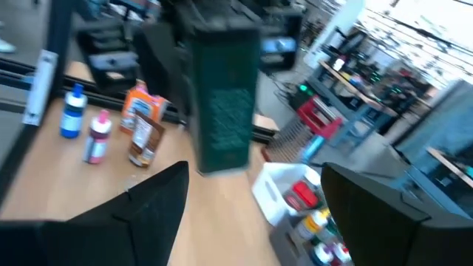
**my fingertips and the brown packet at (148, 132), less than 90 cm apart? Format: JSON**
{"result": true}

